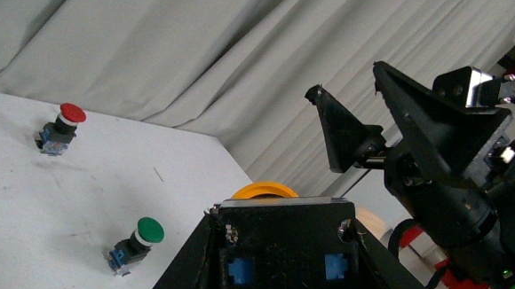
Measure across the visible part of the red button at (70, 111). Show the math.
Actual size ≈ 3.6 cm
Endpoints: (61, 107), (84, 119)
Apparent size = √((84 - 61)² + (119 - 107)²) = 26 px
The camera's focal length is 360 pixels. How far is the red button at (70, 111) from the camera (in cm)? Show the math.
Depth = focal length × actual size / apparent size = 360 × 3.6 / 26 = 49.8 cm
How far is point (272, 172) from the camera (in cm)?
143.1
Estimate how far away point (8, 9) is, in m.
0.441
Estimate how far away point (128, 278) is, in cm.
45.7
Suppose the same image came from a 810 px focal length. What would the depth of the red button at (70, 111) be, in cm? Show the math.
Depth = focal length × actual size / apparent size = 810 × 3.6 / 26 = 112.2 cm
